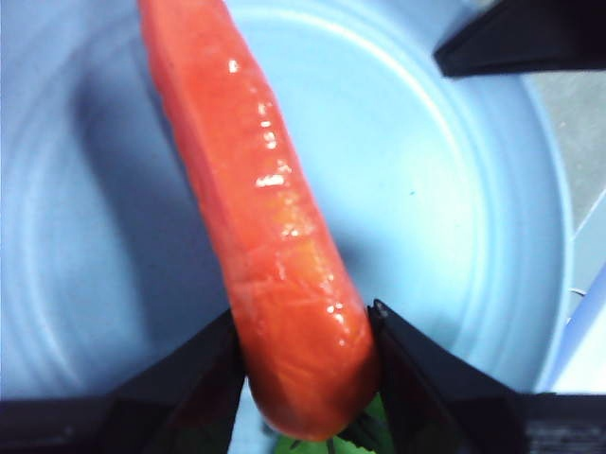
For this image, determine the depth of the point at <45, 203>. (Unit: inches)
The range from the camera to the point at <45, 203> is 5.4 in.

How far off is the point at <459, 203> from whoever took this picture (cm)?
The camera sees the point at <459, 203> at a depth of 19.0 cm.

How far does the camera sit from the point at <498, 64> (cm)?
The point at <498, 64> has a depth from the camera of 17.0 cm.

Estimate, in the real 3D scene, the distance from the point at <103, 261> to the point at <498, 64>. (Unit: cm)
The distance of the point at <103, 261> from the point at <498, 64> is about 16.4 cm.

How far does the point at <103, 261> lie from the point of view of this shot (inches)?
In this image, the depth of the point at <103, 261> is roughly 5.8 in.

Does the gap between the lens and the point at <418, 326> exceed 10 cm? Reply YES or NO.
YES

